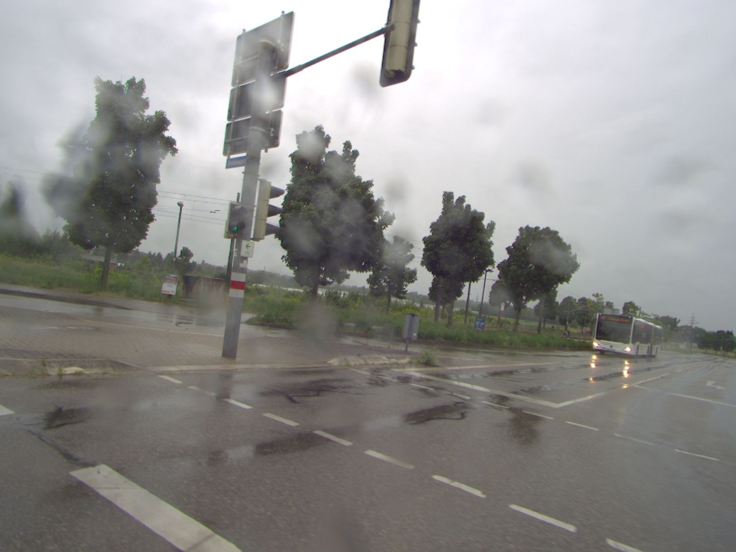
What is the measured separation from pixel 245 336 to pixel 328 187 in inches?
531

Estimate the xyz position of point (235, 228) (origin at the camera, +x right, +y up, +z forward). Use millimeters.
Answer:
(-2461, 841, 8396)

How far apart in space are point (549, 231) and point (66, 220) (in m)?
33.8

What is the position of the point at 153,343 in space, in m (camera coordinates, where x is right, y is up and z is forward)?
(-4.38, -1.33, 9.07)

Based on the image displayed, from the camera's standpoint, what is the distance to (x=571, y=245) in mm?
37051

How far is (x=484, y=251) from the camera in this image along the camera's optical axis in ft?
97.3

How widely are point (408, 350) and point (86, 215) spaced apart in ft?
49.6

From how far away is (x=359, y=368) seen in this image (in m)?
9.95

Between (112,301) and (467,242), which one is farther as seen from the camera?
(467,242)

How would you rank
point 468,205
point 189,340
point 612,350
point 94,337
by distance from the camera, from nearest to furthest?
point 94,337 → point 189,340 → point 468,205 → point 612,350

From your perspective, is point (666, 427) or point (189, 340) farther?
point (189, 340)

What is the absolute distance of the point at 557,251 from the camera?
1429 inches

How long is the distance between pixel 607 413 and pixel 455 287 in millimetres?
22123

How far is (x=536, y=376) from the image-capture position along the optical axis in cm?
1359

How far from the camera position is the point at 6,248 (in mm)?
61792

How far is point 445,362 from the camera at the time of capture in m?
13.8

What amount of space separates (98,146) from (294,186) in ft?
29.0

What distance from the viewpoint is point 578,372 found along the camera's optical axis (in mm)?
16526

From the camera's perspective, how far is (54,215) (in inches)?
792

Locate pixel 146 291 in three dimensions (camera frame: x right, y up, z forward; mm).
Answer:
(-11308, -765, 22740)

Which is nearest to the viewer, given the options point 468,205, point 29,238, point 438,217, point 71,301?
point 71,301

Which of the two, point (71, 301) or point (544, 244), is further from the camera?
point (544, 244)

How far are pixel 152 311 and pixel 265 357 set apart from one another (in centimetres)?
977
